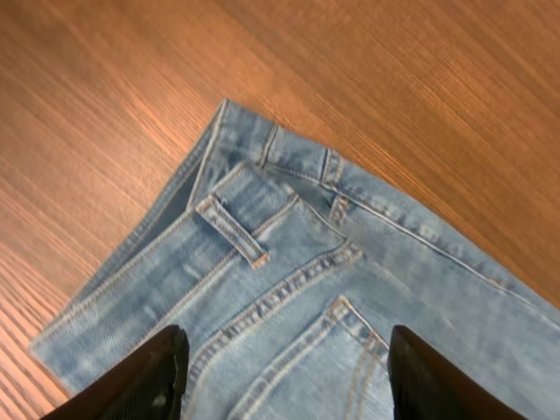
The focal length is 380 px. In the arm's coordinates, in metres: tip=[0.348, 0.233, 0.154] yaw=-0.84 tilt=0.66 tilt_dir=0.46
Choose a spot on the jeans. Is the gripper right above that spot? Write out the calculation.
Jeans: at (282, 256)
Going straight down, the gripper lands at: (238, 301)
Offset right in the picture ≈ 0.030 m
Offset up in the picture ≈ 0.032 m
Picture right, in the arm's axes = (cos(yaw), sin(yaw)) = (cos(-0.84), sin(-0.84)) = (0.667, -0.745)
Picture up, in the arm's axes = (-sin(yaw), cos(yaw)) = (0.745, 0.667)
Move = offset right * picture right + offset up * picture up = 0.030 * (0.667, -0.745) + 0.032 * (0.745, 0.667) = (0.044, -0.001) m
Goal = tip + move = (0.348, 0.233) + (0.044, -0.001) = (0.392, 0.232) m
Length of the move = sqrt(0.044^2 + (-0.001)^2) = 0.044 m
Lined up (within 0.02 m)? 0.044 >= 0.02, so no
